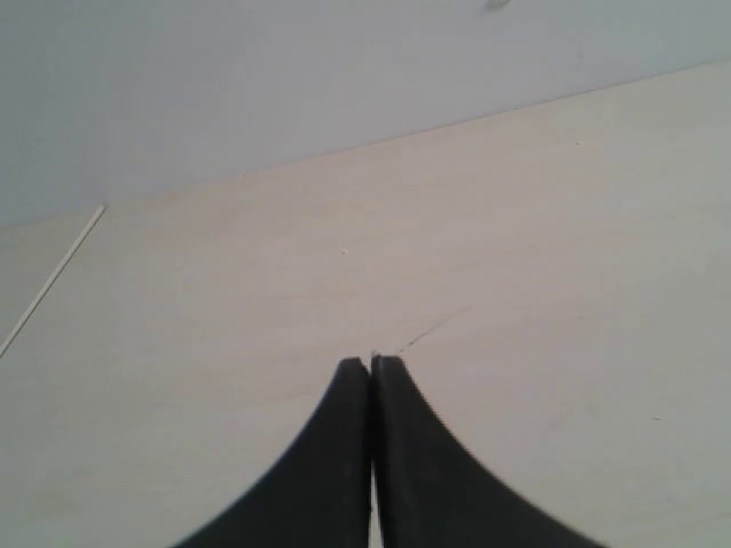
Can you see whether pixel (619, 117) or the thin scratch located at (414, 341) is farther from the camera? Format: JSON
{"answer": "pixel (619, 117)"}
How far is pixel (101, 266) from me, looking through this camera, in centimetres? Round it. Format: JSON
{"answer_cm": 60}
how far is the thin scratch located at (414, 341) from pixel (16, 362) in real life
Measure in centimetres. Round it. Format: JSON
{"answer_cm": 35}
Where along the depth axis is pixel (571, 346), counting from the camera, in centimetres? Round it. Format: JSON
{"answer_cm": 36}
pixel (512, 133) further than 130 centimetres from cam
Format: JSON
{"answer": false}
